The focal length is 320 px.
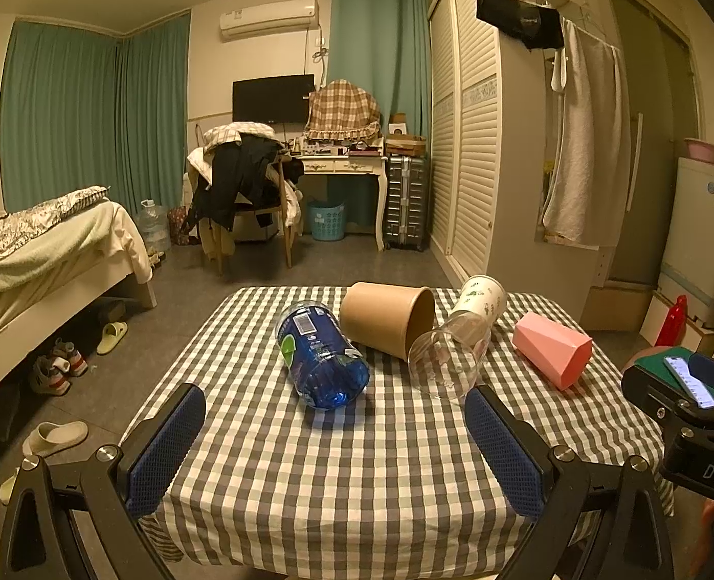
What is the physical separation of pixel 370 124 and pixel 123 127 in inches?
105.44

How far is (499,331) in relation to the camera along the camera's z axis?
0.404 metres

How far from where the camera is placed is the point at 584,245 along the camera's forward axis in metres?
1.123

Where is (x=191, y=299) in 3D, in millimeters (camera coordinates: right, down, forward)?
(-908, 49, 1558)

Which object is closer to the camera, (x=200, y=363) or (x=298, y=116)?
(x=200, y=363)

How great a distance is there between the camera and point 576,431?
0.765 ft

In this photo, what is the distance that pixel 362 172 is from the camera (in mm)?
2118

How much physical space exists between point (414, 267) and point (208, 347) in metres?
1.798

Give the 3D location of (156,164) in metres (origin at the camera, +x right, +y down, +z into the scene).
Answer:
(-2.069, -1.342, 2.620)

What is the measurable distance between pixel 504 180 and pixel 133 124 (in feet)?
11.599

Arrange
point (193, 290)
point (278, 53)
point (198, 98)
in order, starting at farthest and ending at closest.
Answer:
point (198, 98), point (278, 53), point (193, 290)

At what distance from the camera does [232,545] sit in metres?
0.171

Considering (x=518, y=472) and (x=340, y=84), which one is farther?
(x=340, y=84)

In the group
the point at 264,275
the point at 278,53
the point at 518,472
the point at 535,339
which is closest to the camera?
the point at 518,472

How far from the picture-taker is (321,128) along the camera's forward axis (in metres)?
2.220

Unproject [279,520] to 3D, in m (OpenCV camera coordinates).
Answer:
(-0.052, 0.163, 0.173)

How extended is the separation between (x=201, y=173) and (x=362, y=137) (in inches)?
50.50

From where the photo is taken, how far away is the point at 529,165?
1017 mm

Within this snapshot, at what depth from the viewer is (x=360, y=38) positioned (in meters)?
2.017

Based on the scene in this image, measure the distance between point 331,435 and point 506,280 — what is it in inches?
46.17

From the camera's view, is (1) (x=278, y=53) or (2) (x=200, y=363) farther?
(1) (x=278, y=53)

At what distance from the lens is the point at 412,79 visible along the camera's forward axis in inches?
84.90

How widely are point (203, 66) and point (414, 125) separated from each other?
6.739 ft
